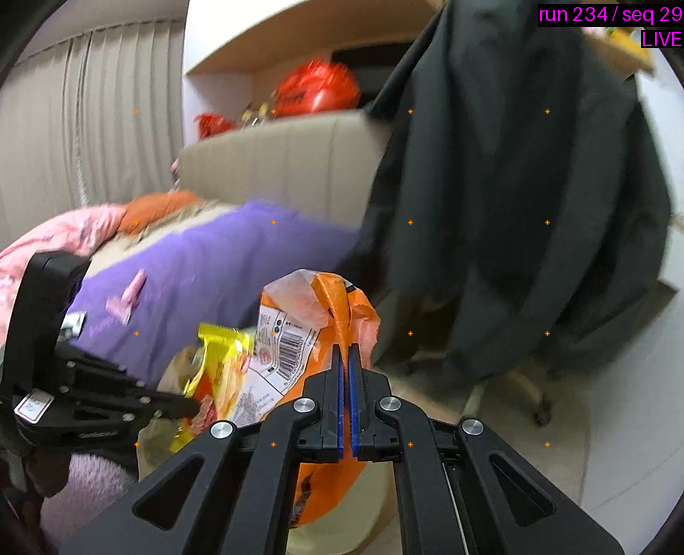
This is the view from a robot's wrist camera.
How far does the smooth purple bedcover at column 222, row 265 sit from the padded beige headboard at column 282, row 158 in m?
0.469 meters

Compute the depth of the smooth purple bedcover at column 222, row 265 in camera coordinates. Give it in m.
I'd say 0.545 meters.

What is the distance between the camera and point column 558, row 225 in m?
Roughly 0.240 meters from the viewpoint.

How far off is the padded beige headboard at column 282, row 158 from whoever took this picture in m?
The padded beige headboard at column 282, row 158 sits about 0.804 meters away.

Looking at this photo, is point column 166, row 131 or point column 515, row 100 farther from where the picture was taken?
It's point column 166, row 131.

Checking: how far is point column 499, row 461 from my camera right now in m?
Maybe 0.050 meters.

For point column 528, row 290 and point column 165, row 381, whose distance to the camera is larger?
It's point column 528, row 290.

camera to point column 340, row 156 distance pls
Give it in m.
That's 0.674 meters.

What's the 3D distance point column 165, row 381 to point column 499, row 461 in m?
Roughly 0.277 meters.

